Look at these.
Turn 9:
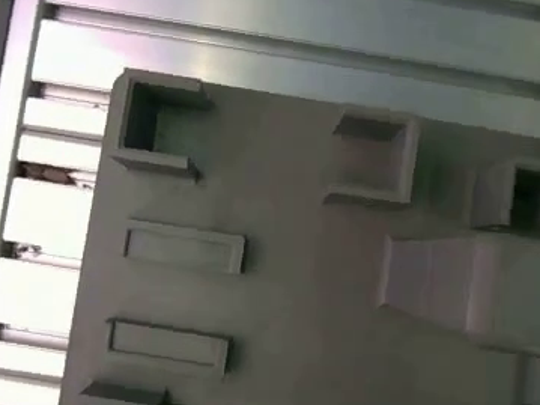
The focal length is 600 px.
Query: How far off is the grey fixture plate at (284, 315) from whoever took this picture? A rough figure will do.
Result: 28 cm
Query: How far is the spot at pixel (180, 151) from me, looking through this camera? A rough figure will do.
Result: 29 cm
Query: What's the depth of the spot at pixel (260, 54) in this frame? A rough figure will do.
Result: 30 cm
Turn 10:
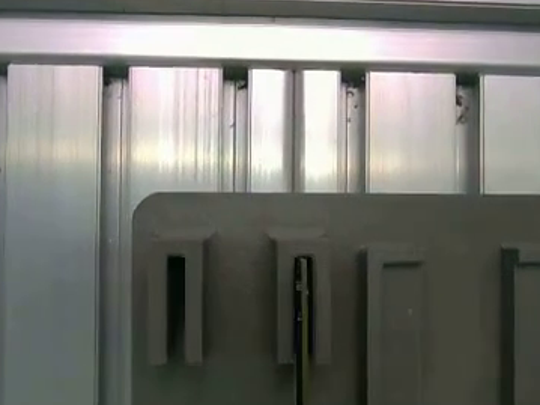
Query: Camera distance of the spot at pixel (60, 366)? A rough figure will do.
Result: 19 cm
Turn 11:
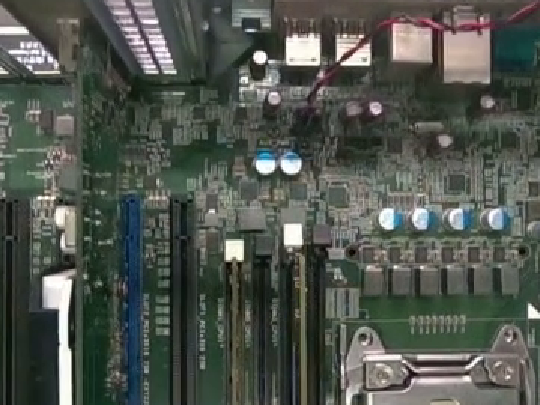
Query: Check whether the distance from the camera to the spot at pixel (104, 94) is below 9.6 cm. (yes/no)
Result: No
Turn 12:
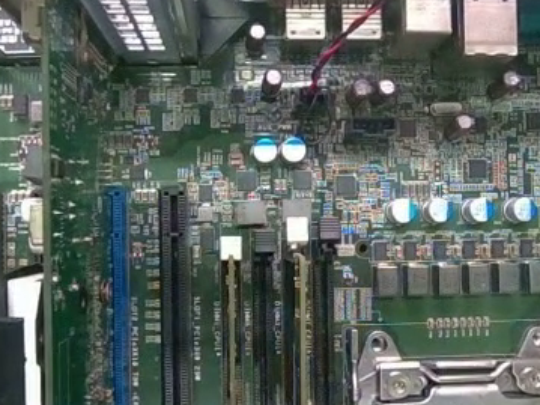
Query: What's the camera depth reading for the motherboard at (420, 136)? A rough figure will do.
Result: 21 cm
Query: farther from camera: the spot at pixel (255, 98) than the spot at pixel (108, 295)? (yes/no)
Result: Yes
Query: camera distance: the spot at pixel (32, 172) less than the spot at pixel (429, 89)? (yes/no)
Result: Yes
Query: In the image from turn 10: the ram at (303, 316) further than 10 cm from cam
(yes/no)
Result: Yes
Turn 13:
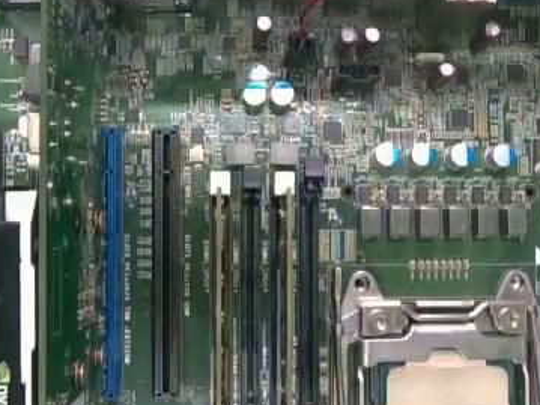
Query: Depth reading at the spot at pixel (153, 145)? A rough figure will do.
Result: 20 cm
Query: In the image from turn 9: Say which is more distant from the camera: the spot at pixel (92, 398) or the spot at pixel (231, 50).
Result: The spot at pixel (231, 50)
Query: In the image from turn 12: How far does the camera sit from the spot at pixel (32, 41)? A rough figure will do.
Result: 13 cm
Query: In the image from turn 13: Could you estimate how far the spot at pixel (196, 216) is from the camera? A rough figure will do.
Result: 21 cm
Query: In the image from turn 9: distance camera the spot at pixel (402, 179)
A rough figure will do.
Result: 25 cm
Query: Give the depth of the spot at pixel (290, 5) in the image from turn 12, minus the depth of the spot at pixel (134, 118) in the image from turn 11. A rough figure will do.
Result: -4 cm
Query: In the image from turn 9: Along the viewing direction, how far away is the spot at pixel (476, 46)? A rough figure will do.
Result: 30 cm
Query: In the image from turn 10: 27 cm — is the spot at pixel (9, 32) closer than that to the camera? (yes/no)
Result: Yes
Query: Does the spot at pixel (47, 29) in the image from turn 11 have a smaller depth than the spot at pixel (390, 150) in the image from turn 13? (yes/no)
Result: Yes
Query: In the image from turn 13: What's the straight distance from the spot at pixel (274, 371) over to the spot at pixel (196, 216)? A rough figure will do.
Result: 6 cm
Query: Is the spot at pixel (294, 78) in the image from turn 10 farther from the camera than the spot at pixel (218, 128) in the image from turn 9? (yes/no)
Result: No
